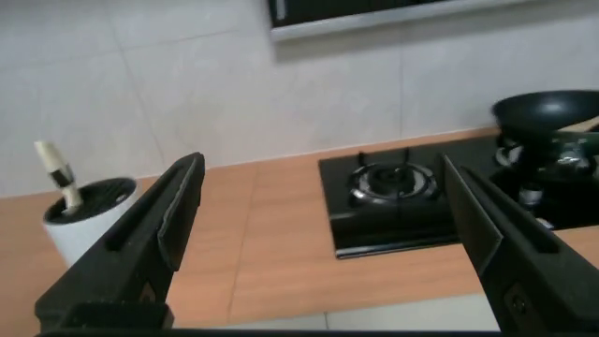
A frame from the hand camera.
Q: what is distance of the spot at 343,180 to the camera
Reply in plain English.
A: From the viewpoint of this photo, the spot at 343,180 is 81.0 centimetres away.
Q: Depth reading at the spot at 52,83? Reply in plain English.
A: The spot at 52,83 has a depth from the camera of 90.0 centimetres.
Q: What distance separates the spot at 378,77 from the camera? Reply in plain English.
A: The z-distance from the camera to the spot at 378,77 is 93.7 centimetres.
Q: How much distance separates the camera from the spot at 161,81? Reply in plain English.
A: The camera is separated from the spot at 161,81 by 90.9 centimetres.
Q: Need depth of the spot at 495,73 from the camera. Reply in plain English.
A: Seen from the camera, the spot at 495,73 lies at a depth of 95.0 centimetres.
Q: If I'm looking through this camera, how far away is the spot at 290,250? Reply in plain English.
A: The spot at 290,250 is at a depth of 61.6 centimetres.
